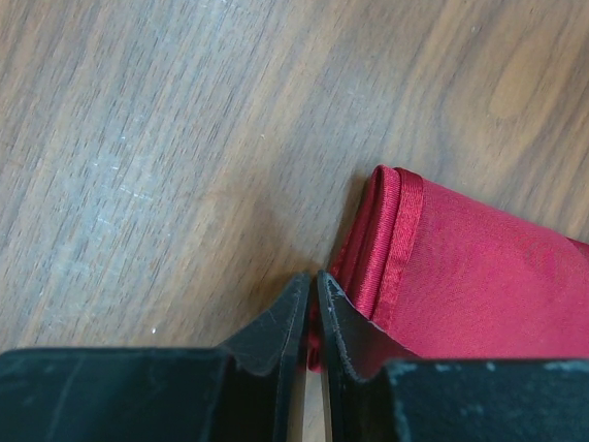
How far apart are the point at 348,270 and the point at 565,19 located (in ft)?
0.440

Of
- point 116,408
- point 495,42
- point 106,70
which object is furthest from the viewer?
point 495,42

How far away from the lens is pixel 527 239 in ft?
0.498

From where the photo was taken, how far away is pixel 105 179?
13.7 cm

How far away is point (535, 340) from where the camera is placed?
159 millimetres

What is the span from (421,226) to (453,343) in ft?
0.162

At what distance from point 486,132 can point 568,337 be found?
9.2 cm

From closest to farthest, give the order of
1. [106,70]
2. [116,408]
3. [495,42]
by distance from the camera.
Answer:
[116,408] → [106,70] → [495,42]

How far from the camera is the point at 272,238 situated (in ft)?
0.488

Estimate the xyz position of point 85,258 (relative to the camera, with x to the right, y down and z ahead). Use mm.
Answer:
(-71, 13, 139)

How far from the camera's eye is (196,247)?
14.5 cm

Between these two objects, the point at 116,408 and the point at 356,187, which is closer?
the point at 116,408

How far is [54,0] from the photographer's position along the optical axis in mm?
129

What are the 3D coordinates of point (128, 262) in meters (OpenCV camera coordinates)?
(-0.057, 0.014, 0.142)

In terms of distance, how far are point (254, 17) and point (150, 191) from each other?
0.069 meters

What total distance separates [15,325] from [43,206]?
0.042m

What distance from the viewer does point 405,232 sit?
0.134 meters

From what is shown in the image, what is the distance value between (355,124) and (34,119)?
106 millimetres

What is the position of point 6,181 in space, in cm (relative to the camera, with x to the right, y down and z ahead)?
(-9.2, -1.3, 13.3)

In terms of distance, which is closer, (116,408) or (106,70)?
(116,408)

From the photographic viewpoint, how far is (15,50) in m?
0.129

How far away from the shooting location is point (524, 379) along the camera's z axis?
0.102 ft
